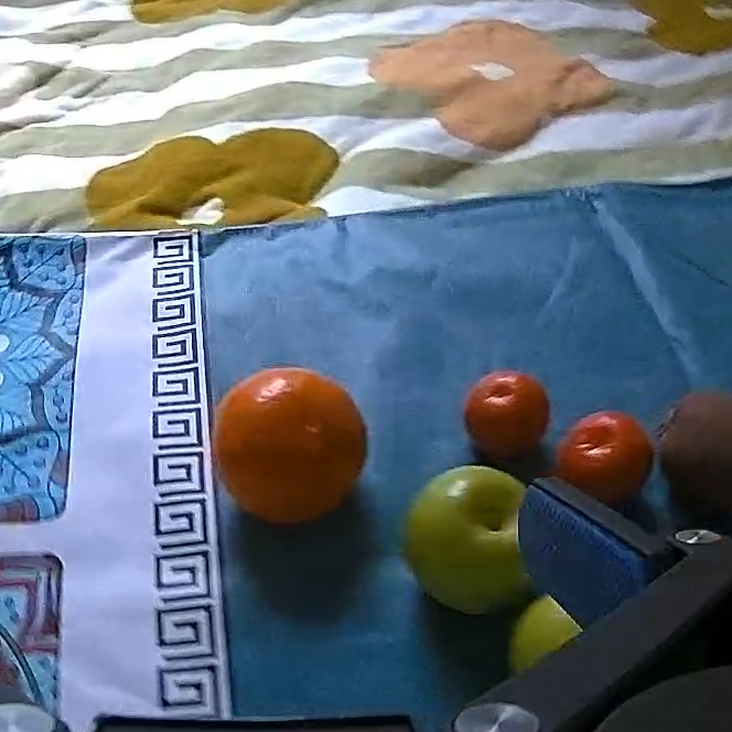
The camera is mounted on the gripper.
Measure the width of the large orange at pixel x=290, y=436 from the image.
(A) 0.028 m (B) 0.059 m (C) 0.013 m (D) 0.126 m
(B)
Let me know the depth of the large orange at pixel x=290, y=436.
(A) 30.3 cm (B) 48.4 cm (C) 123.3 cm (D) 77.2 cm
(A)
